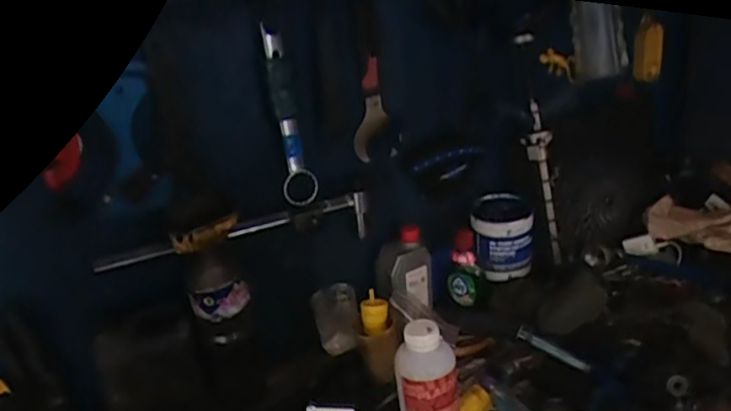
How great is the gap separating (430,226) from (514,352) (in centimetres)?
23.5

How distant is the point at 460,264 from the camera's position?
3.312 feet

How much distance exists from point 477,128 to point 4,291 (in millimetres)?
726

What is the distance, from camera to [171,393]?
84.1 centimetres

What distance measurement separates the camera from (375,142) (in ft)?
3.10

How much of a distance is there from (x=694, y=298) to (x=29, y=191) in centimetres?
90.6

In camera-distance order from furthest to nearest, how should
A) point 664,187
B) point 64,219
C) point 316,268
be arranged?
point 664,187
point 316,268
point 64,219

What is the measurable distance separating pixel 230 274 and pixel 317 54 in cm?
32.6

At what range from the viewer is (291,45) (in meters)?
0.83

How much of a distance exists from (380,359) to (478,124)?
0.42 meters

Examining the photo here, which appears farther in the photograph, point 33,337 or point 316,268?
point 316,268

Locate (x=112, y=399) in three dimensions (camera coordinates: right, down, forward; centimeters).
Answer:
(-33.8, 26.0, 82.2)

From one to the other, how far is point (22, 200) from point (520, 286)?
745mm

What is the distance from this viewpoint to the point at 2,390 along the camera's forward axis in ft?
2.59

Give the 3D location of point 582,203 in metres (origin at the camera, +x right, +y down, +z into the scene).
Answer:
(0.379, -0.004, 1.075)

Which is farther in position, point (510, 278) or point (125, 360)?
point (510, 278)

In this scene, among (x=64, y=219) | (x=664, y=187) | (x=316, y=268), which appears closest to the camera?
(x=64, y=219)

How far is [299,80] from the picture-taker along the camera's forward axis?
0.85 meters

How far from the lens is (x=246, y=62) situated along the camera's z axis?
817 mm

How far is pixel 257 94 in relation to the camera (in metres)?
0.84

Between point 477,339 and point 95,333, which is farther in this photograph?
point 477,339

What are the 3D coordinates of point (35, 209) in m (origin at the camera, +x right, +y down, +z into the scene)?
(-0.403, 0.005, 0.752)

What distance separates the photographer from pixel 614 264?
3.420 ft
